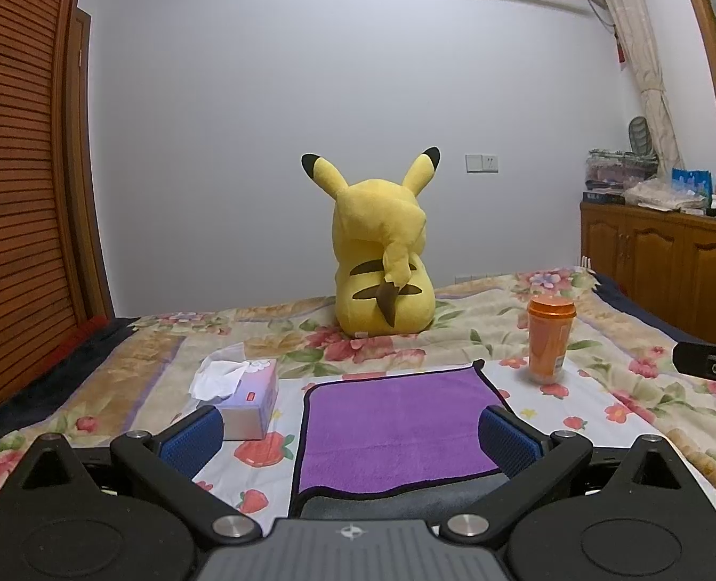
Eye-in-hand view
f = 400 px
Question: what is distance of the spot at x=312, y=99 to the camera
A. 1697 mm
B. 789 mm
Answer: A.

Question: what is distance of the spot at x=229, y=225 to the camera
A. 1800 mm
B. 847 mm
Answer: A.

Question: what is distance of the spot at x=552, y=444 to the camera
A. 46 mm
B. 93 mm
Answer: B.

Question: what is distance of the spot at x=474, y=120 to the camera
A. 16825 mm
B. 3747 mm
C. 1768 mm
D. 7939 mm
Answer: C.

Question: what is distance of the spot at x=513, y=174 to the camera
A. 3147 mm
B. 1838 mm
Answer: B.

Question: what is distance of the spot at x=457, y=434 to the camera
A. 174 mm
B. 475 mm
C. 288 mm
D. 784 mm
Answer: B.

